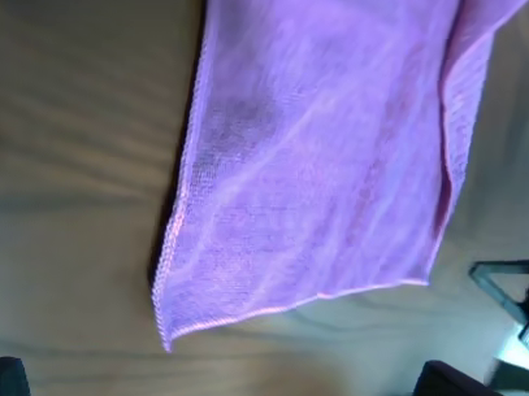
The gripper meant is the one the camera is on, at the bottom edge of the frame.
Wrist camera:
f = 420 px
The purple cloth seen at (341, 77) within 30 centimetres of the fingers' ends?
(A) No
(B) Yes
(B) Yes
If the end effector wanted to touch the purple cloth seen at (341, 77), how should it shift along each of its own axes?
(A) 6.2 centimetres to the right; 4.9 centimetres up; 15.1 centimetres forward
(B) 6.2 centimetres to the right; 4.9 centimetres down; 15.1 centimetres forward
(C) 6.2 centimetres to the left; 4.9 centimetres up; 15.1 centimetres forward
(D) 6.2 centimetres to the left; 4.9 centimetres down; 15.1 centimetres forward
(A) 6.2 centimetres to the right; 4.9 centimetres up; 15.1 centimetres forward
